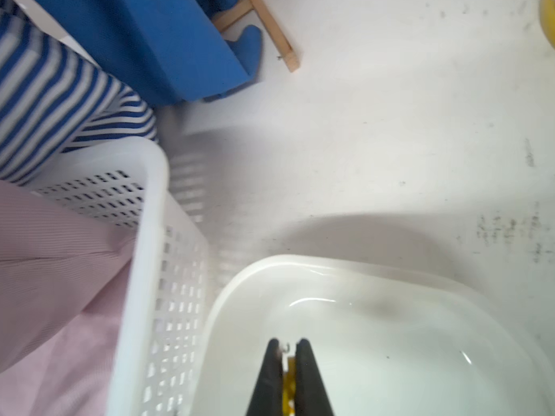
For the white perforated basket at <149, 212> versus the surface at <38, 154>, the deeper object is the surface at <38, 154>.
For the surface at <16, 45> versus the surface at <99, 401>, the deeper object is the surface at <99, 401>.
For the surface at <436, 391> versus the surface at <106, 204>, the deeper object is the surface at <106, 204>.
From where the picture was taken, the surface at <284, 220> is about 23.3 cm away.
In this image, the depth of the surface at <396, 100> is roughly 23.0 cm.
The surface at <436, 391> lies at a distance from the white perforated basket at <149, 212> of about 19.0 cm.
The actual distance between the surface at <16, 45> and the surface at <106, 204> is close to 10.9 cm.
